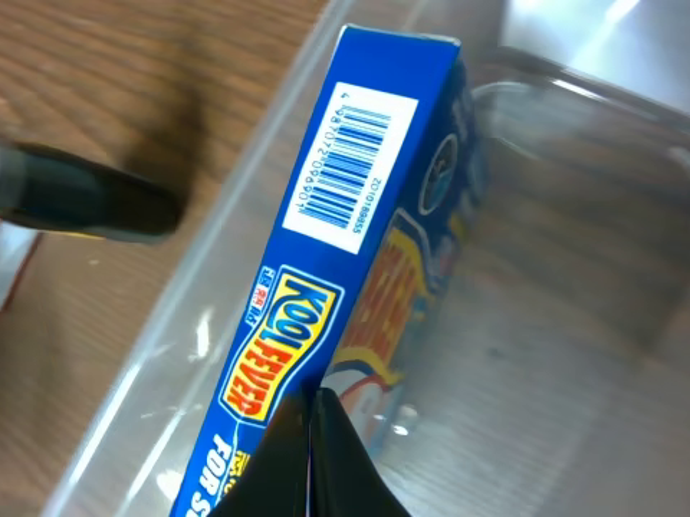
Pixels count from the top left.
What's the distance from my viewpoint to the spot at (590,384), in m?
roughly 0.179 metres

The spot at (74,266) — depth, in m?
roughly 0.247 metres

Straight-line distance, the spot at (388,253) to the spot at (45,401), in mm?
roughly 242 millimetres

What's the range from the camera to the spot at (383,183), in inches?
roughly 3.6 inches

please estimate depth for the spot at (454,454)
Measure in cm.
roughly 18.9 centimetres

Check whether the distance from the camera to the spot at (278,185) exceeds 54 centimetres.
nope

